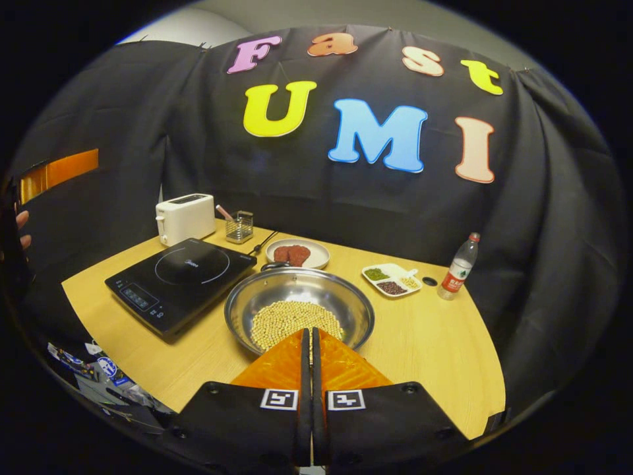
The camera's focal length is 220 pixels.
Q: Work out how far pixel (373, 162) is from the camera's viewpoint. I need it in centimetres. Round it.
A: about 74 cm
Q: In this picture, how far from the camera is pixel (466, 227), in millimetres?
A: about 697 mm
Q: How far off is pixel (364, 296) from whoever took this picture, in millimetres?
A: about 414 mm
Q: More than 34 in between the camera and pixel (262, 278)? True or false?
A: false
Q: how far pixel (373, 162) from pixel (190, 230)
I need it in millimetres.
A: about 722 mm
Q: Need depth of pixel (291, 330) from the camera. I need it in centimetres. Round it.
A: about 37 cm
